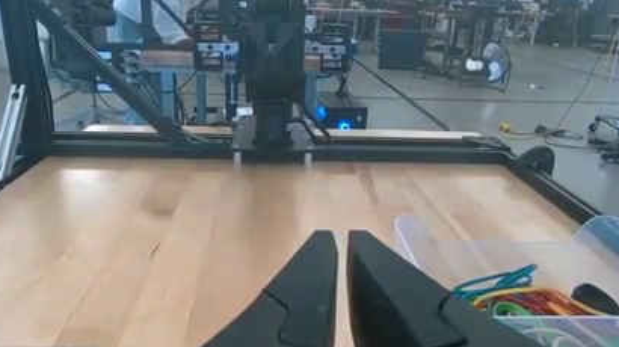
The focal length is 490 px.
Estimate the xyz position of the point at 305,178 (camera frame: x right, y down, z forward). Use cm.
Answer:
(-0.6, 0.8, 69.3)

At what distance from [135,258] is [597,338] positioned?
14.96 inches

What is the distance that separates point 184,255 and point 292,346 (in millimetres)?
436

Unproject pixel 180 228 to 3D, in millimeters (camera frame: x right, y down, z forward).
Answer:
(-141, 60, 530)

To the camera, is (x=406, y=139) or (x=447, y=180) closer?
(x=447, y=180)

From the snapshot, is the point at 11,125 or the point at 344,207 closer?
the point at 344,207

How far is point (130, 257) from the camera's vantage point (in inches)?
18.45

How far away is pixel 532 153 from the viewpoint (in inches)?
30.74

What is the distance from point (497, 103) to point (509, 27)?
34.86 inches

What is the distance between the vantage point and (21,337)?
0.349m

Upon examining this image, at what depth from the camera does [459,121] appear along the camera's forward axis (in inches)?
139.44

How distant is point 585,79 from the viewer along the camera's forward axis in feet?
14.282

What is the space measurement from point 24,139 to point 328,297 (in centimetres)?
77.3

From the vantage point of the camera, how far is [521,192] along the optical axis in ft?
2.251

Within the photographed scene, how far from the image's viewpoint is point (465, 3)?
442.8 centimetres

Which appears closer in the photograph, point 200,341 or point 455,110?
point 200,341

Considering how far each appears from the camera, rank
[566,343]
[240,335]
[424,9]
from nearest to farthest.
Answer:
[240,335], [566,343], [424,9]

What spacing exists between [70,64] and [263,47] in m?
0.358

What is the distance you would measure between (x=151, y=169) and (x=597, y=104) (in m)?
4.332

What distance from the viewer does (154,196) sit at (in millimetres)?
609

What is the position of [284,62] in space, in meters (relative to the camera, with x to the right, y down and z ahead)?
(-0.030, -0.130, 0.578)

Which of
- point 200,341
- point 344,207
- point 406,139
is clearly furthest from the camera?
point 406,139

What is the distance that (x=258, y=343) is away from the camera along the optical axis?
60 millimetres
